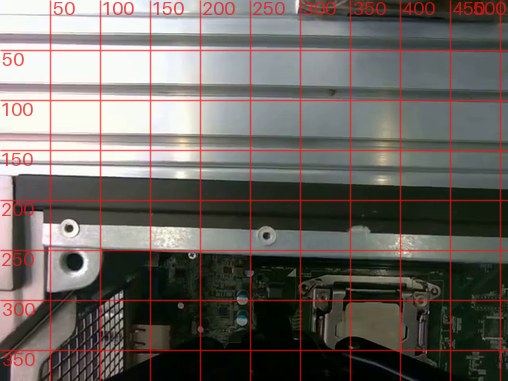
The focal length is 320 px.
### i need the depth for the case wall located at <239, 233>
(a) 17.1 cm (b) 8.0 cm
b

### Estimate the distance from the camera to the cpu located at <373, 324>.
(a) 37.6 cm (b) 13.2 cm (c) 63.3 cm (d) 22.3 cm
d

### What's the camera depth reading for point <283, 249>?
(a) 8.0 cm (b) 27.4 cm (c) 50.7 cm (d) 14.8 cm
a

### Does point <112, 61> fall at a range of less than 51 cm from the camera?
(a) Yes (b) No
a

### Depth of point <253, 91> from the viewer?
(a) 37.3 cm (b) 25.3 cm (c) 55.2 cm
b

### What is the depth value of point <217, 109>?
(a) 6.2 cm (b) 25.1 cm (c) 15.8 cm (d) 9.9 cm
b

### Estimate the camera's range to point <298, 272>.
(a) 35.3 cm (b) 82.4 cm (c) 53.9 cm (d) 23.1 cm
d

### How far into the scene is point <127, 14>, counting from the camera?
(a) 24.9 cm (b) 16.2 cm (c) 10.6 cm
a

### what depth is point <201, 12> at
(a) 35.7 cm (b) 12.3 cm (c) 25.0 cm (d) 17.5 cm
c

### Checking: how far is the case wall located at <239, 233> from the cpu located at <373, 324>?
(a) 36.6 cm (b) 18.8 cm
b

